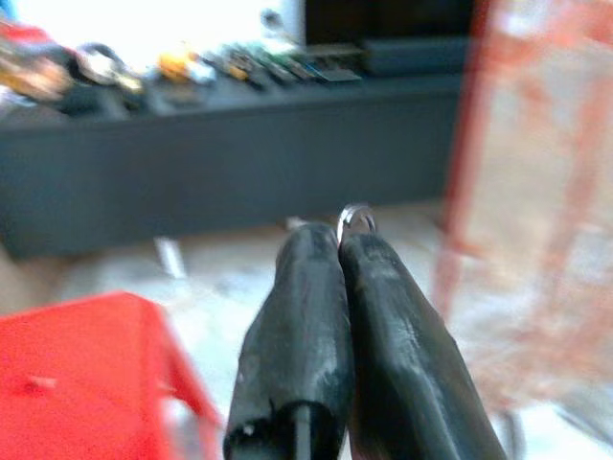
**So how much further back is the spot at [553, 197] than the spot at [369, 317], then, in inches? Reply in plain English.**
My estimate is 13.5 inches.

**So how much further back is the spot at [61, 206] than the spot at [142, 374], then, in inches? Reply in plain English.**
My estimate is 19.1 inches.

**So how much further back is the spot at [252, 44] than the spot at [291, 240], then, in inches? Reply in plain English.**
My estimate is 41.2 inches.

